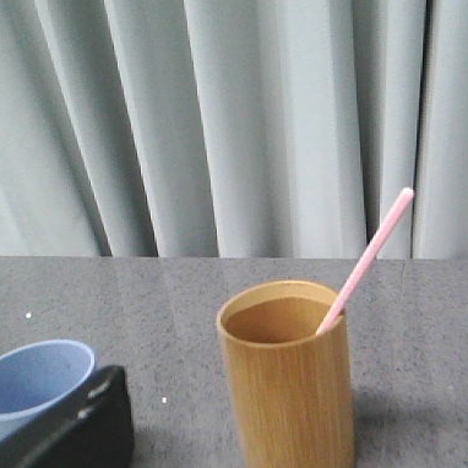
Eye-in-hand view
(1) Do I correct left or right to get aligned with the bamboo cup near x=290, y=382?
[a] left
[b] right
Solution: [a] left
(2) how far ahead along the gripper direction is the thin pale pink chopstick near x=407, y=194
[a] 5.0 inches
[b] 8.8 inches
Solution: [b] 8.8 inches
(3) Is the bamboo cup near x=290, y=382 beyond where the jaws end up after a 4 inches advance along their pointing direction?
[a] Yes
[b] No
Solution: [a] Yes
(4) The gripper must shift which way to line up with the thin pale pink chopstick near x=407, y=194, left or right?
[a] right
[b] left
Solution: [a] right
